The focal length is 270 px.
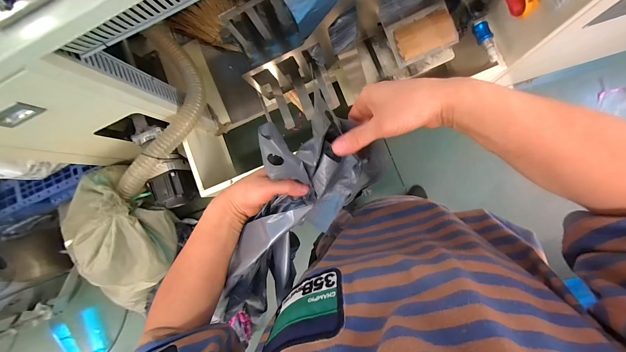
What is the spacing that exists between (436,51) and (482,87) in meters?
0.66

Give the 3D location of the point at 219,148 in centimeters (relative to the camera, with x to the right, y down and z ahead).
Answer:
(-42.3, -12.3, 123.9)

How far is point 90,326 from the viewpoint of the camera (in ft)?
4.18

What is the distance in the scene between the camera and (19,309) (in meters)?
1.14

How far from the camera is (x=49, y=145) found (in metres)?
0.83

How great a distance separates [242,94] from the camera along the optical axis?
1.23 meters

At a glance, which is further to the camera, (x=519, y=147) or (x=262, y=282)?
(x=262, y=282)

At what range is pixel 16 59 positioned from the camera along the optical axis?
0.49m

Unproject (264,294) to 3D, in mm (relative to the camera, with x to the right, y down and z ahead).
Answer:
(-70, 170, 392)

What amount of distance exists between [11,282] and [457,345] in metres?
1.52

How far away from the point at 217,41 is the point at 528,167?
119.4 cm

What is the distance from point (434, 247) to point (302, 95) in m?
0.73

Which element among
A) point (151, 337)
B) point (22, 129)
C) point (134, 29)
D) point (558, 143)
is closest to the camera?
point (558, 143)

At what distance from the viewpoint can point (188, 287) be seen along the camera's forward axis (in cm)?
33.3

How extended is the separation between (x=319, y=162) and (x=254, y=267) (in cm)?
17.4

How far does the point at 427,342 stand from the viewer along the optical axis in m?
0.19

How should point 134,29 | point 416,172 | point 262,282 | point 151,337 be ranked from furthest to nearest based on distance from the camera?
point 416,172 > point 134,29 > point 262,282 > point 151,337

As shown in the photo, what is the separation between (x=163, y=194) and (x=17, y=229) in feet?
3.05

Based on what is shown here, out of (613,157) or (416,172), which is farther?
(416,172)

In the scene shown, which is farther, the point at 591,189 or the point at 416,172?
the point at 416,172

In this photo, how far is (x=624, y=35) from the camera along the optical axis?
101.2 cm

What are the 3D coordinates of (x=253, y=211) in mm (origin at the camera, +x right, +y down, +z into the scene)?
(-82, 49, 377)

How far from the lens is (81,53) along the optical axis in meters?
0.58
